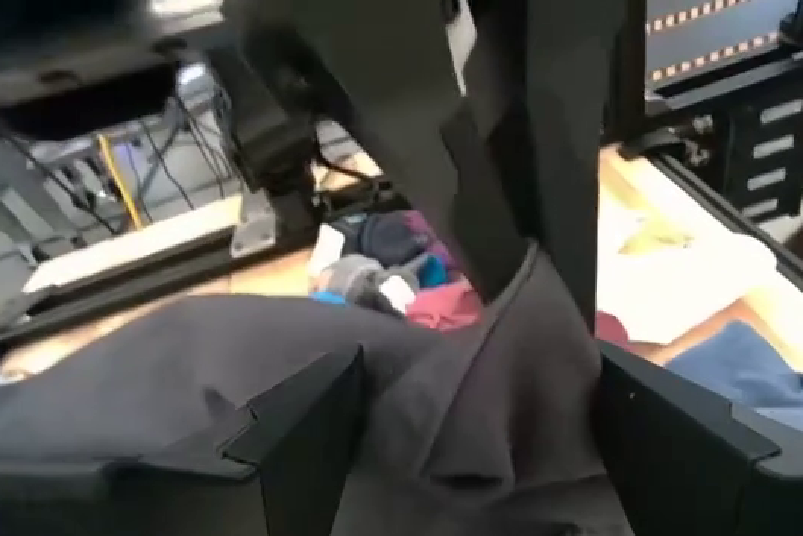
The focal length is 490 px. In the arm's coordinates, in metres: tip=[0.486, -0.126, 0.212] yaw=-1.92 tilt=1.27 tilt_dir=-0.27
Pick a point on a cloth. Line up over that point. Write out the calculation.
Cloth: at (735, 365)
Going straight down, the gripper lands at: (479, 363)
Gap right in the picture ≈ 0.134 m
Gap up in the picture ≈ 0.133 m
Picture right, in the arm's axes = (cos(yaw), sin(yaw)) = (cos(-1.92), sin(-1.92)) = (-0.342, -0.940)
Picture up, in the arm's axes = (-sin(yaw), cos(yaw)) = (0.940, -0.342)
Move = gap right * picture right + gap up * picture up = 0.134 * (-0.342, -0.940) + 0.133 * (0.940, -0.342) = (0.079, -0.171) m
New position = tip + move = (0.486, -0.126) + (0.079, -0.171) = (0.565, -0.297) m
Distance to move = sqrt(0.079^2 + (-0.171)^2) = 0.188 m
Already lined up (within 0.02 m)? 0.188 >= 0.02, so no
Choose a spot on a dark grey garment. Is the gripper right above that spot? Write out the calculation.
Dark grey garment: at (478, 472)
Going straight down, the gripper lands at: (479, 363)
Gap right in the picture ≈ -0.002 m
Gap up in the picture ≈ -0.023 m
Picture right, in the arm's axes = (cos(yaw), sin(yaw)) = (cos(-1.92), sin(-1.92)) = (-0.342, -0.940)
Picture up, in the arm's axes = (-sin(yaw), cos(yaw)) = (0.940, -0.342)
Move = gap right * picture right + gap up * picture up = -0.002 * (-0.342, -0.940) + (-0.023) * (0.940, -0.342) = (-0.021, 0.010) m
New position = tip + move = (0.486, -0.126) + (-0.021, 0.010) = (0.465, -0.116) m
Distance to move = sqrt((-0.021)^2 + 0.010^2) = 0.023 m
Lined up (within 0.02 m)? 0.023 >= 0.02, so no
